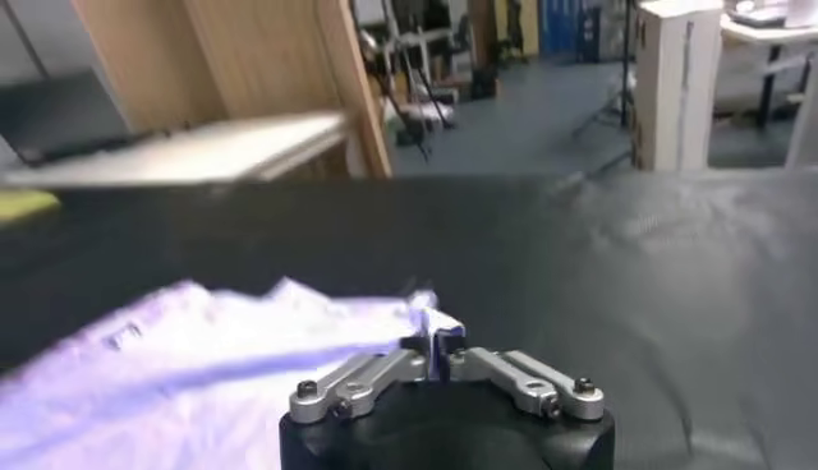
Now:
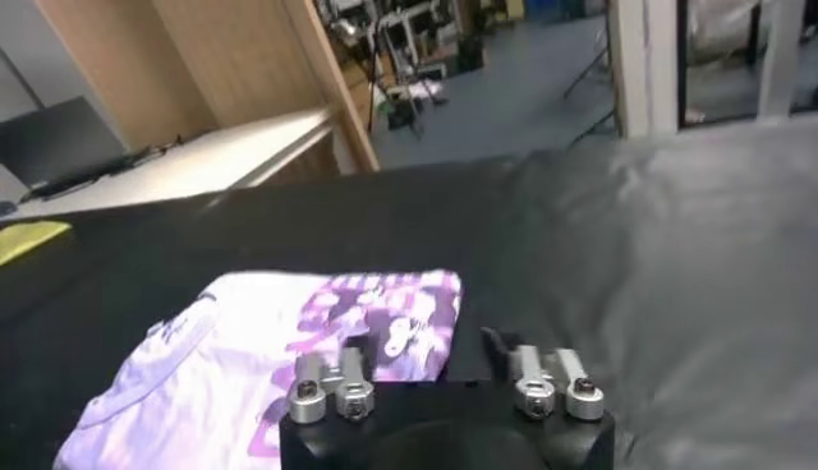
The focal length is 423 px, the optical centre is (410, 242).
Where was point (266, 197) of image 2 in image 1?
[275, 192]
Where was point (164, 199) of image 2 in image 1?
[163, 182]
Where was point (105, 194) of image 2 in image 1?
[100, 170]
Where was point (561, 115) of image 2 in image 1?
[571, 152]
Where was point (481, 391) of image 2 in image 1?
on the gripper
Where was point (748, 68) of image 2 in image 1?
[758, 130]
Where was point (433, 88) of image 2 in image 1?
[445, 111]
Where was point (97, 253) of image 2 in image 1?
[81, 230]
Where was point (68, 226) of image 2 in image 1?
[55, 199]
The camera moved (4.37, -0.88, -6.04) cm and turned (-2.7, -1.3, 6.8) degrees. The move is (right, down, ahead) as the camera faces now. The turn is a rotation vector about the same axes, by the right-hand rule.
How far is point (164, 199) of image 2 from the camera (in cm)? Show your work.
Match in image 1: (163, 182)
Lens distortion: small
Without the rotation = (163, 182) rotated by (2.7, 1.3, -6.8) degrees = (168, 191)
Shift in y = 191 − 199 = -8 px, too small to triangulate
Depth by eye ≈ 91.7 cm
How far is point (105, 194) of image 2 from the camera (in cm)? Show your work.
Match in image 1: (100, 170)
Lens distortion: small
Without the rotation = (100, 170) rotated by (2.7, 1.3, -6.8) degrees = (105, 187)
Shift in y = 187 − 194 = -7 px, too small to triangulate
Depth by eye ≈ 118.6 cm
